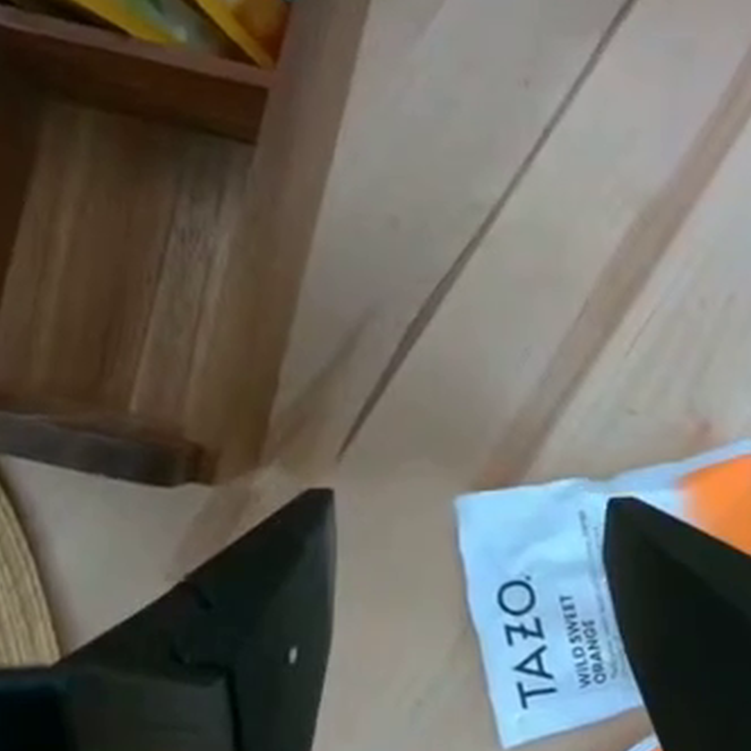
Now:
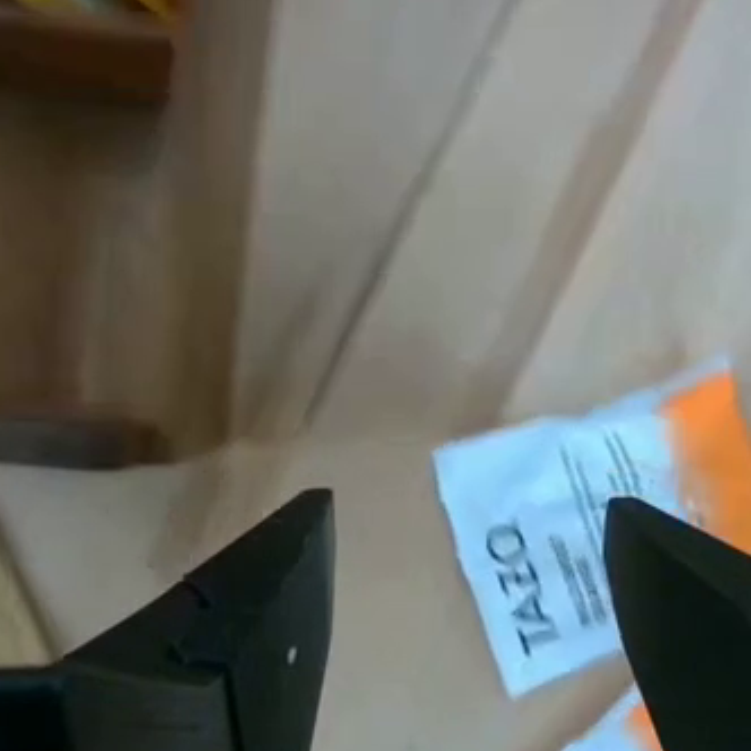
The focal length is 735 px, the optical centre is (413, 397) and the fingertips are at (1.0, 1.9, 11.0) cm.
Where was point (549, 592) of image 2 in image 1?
[553, 650]
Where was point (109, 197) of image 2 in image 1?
[183, 221]
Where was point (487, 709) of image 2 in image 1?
out of view
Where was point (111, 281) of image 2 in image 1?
[174, 300]
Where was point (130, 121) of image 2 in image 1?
[215, 152]
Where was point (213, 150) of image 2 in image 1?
[292, 192]
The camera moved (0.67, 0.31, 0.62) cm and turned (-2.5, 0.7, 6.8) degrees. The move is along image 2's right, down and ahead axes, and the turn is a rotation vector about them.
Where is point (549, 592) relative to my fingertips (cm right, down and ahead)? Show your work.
In image 1: (553, 650)
Lens distortion: small
Corrected for the turn = (553, 650) rotated by (2.5, -0.7, -6.8) degrees = (569, 597)
Parallax in x = 569 - 549 = 20 px
Pixels from centre = 569 - 413 = 156 px
Depth = (focal length * move right - pixels from centre * move ahead) / parallax = (735 * 0.67 - 156 * 0.62) / 20 = (492.45 - 96.72) / 20 = 395.73 / 20 = 19.8 cm
Right of the camera = (x - centre x) * depth / focal length = (549 - 413) * 19.8 / 735 = 3.7 cm
Down from the camera = (y - centre y) * depth / focal length = (592 - 397) * 19.8 / 735 = 5.3 cm
Offset = (right, down, depth) - fingertips = (3.7, 5.3, 19.8) - (1.0, 1.9, 11.0) = (2.7, 3.4, 8.8) cm
Is that point where the fingertips would close? no
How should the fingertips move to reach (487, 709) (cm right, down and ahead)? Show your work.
In image 1: out of view, so can't triangulate
Estimated depth ≈ 19.6 cm
Right of the camera = (x - centre x) * depth / focal length = (487 - 413) * 19.6 / 735 = 2.0 cm
Down from the camera = (y - centre y) * depth / focal length = (709 - 397) * 19.6 / 735 = 8.3 cm
Offset = (right, down, depth) - fingertips = (2.0, 8.3, 19.6) - (1.0, 1.9, 11.0) = (1.0, 6.4, 8.6) cm
Is that point where the fingertips would close? no
